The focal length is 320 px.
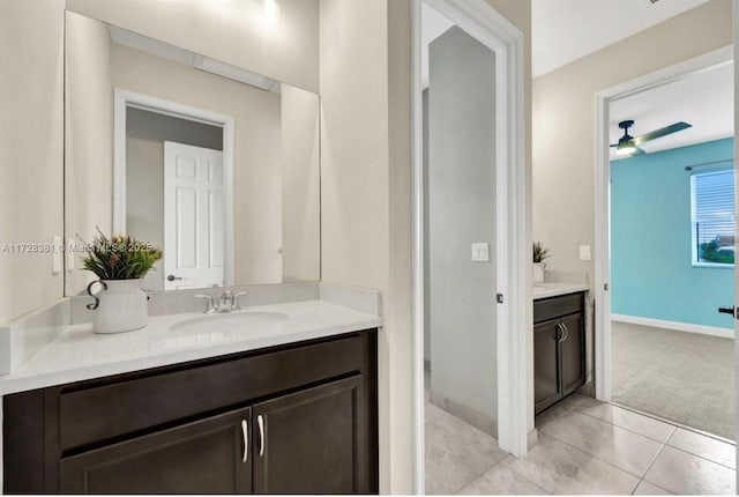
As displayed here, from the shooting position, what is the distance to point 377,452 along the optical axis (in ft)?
4.12

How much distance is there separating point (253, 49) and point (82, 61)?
2.18 ft

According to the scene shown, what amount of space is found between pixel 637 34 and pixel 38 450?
3.69 metres

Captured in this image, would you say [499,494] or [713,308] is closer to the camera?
[499,494]

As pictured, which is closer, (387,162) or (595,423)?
(387,162)

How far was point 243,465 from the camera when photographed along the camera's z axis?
0.95 meters

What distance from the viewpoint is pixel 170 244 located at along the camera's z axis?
140 centimetres

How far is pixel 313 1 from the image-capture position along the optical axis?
1.70m

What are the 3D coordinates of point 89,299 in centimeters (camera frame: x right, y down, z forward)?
(-100, 18, 115)

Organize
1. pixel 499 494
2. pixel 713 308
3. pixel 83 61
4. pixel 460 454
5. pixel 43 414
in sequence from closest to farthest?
pixel 43 414, pixel 83 61, pixel 499 494, pixel 460 454, pixel 713 308

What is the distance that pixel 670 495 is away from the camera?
145cm

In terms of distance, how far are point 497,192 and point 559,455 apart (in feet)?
4.86

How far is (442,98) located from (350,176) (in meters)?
1.29

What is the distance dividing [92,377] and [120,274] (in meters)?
0.42

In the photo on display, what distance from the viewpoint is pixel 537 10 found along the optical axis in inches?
84.4

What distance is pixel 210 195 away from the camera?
5.02ft

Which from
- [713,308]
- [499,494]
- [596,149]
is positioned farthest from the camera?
[713,308]

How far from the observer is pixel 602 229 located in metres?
2.42

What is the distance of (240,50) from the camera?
1489 mm

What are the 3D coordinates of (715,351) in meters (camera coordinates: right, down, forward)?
(3.79, 1.13, 3.53)

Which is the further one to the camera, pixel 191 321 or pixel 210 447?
pixel 191 321

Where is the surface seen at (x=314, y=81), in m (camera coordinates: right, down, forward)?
(-0.29, -0.89, 1.71)

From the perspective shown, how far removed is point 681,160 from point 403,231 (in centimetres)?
553
